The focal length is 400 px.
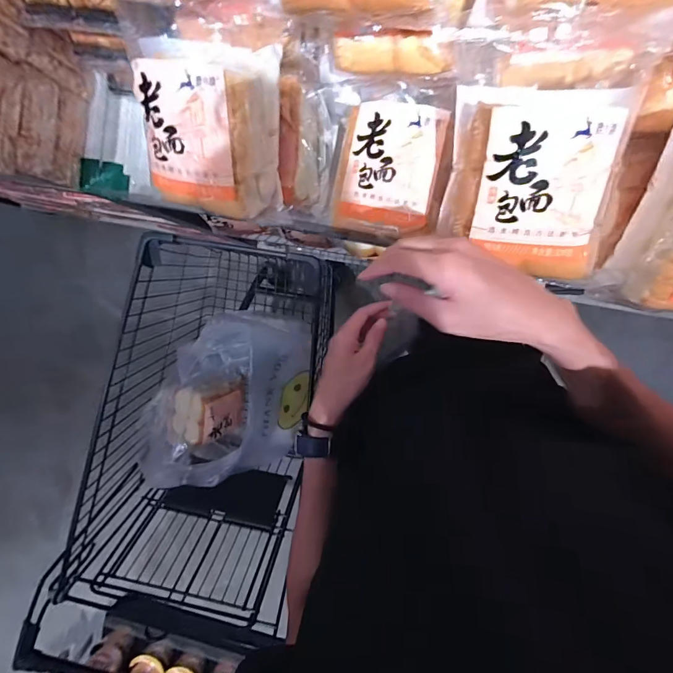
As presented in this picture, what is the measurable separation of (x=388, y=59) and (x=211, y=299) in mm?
772

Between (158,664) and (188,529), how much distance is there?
1051 mm

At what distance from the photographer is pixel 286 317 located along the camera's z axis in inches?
42.96

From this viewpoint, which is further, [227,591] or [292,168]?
[227,591]

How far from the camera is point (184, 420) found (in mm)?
1017

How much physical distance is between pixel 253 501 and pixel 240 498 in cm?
4.3

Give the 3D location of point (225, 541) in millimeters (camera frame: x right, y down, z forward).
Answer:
(-242, 447, 867)

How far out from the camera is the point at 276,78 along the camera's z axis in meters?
0.47

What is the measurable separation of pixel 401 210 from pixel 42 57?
21.63 inches

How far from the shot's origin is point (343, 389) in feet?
1.53

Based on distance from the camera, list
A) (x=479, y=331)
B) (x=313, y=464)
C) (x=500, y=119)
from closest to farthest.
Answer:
1. (x=479, y=331)
2. (x=500, y=119)
3. (x=313, y=464)

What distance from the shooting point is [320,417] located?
0.46 meters

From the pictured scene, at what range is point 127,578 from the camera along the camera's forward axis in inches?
30.32

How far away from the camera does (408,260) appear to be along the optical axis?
13.14 inches

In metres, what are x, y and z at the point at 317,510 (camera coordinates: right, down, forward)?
(-0.022, 0.197, 0.452)

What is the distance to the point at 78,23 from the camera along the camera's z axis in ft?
1.60

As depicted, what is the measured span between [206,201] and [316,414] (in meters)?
0.30

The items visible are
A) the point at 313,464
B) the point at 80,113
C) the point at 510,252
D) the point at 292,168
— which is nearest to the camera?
the point at 510,252

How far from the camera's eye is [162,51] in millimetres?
484

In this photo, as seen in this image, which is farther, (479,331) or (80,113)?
(80,113)

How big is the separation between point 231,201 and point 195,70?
138 millimetres

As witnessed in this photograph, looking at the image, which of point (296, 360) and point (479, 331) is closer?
point (479, 331)

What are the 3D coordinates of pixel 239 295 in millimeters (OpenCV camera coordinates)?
(-266, -110, 1085)
